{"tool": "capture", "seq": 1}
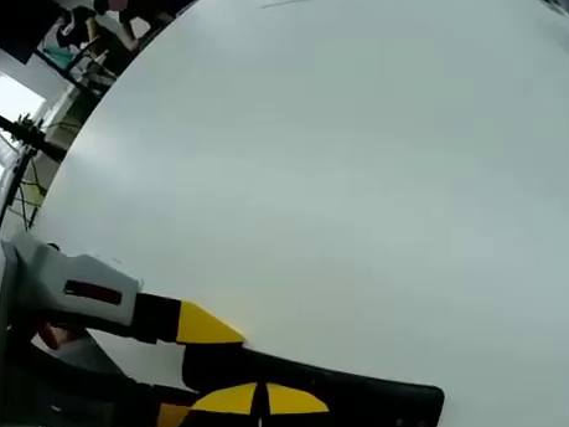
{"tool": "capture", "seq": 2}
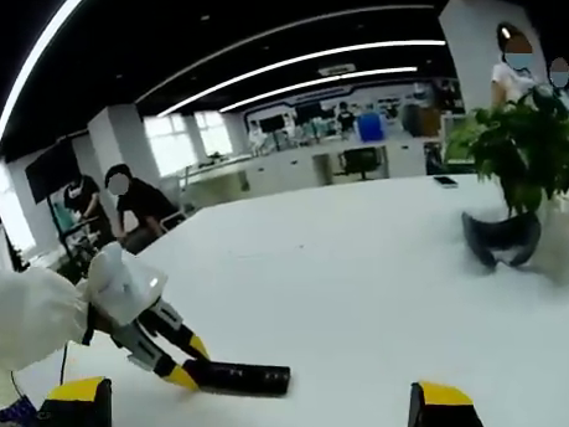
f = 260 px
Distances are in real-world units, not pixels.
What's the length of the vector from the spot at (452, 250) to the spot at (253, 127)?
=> 510.0 cm
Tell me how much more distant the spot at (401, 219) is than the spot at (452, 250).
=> 19.4 cm
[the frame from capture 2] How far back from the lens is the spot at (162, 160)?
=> 418.0 cm
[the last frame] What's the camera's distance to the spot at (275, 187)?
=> 269.8 cm
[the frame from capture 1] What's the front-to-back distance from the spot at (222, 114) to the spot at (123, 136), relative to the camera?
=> 9.1 cm
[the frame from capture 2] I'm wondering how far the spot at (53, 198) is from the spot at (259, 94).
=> 445.9 cm
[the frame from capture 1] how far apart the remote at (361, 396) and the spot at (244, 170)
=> 17.3 cm
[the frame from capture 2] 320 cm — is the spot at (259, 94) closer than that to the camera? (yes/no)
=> no
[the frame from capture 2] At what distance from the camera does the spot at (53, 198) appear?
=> 153.1 cm
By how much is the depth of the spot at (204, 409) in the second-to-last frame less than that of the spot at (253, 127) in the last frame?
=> 505.0 cm
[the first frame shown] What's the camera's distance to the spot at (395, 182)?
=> 15.4 cm
